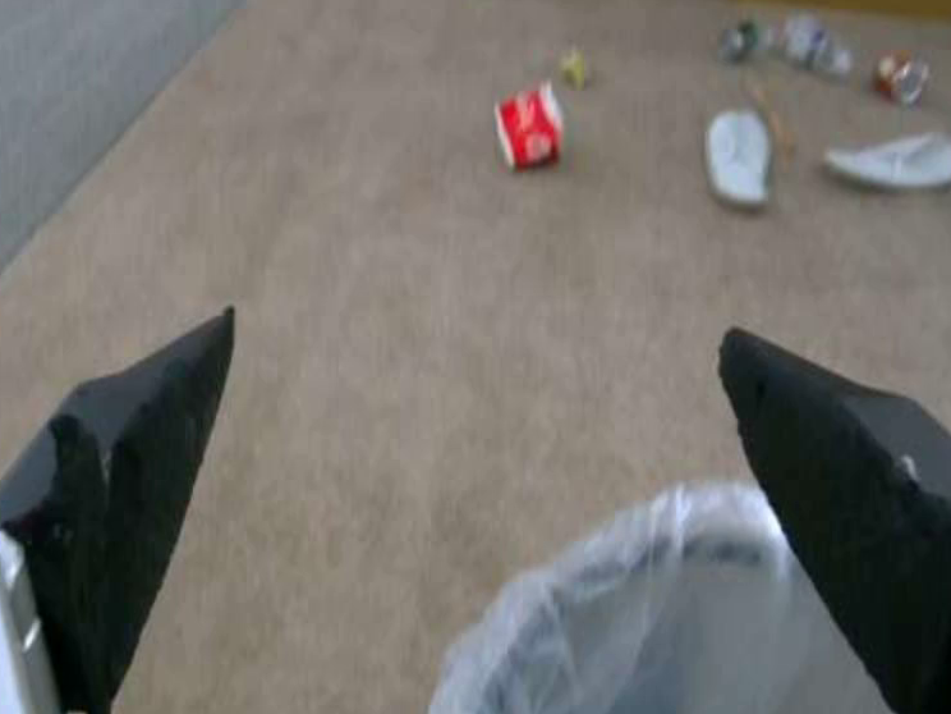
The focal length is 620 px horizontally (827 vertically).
The vector from the trash bin seen at (675, 632) to the red wrapper seen at (527, 118) has a length of 839 mm.
The red wrapper seen at (527, 118) has a width of 102 mm.
Measured from the camera, the closer of the red wrapper seen at (527, 118) and the trash bin is the trash bin.
